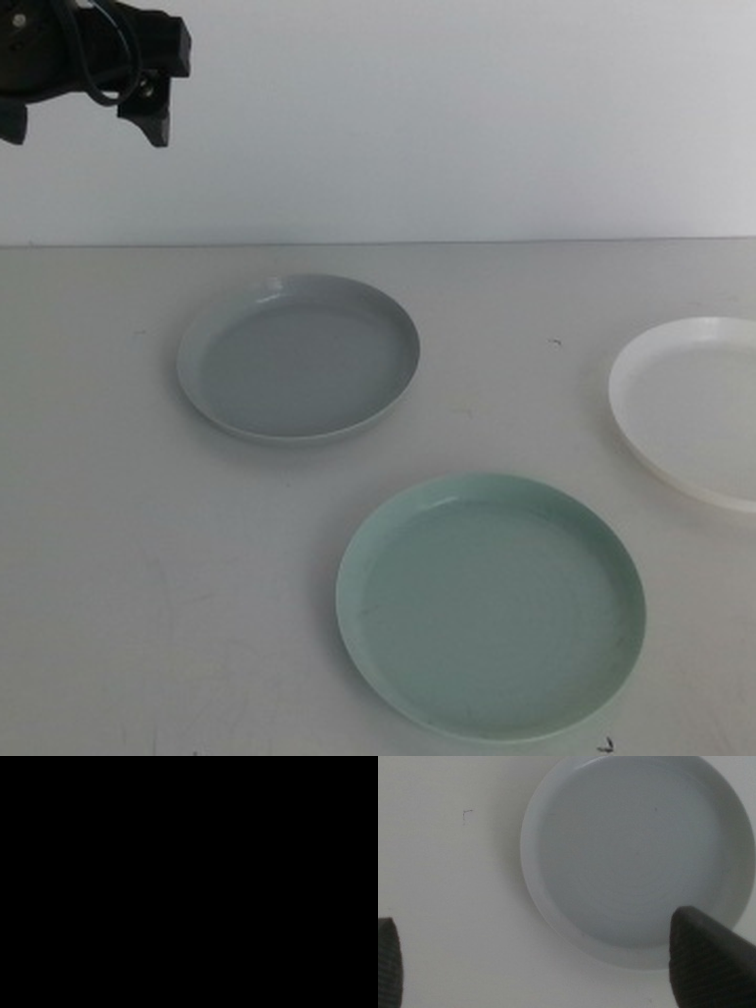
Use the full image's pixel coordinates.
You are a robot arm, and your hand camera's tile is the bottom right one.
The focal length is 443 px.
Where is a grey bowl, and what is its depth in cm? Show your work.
Pixel: (640, 849)
Edges: (538, 910), (733, 791)
Size in pixels = √((733 − 538)² + (910 − 791)²) = 228 px
Actual size ≈ 19.6 cm
Depth = focal length × actual size / size in pixels = 443 × 19.6 / 228 = 38.1 cm
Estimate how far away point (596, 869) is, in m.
0.369
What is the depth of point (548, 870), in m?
0.366
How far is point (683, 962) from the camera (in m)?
0.109
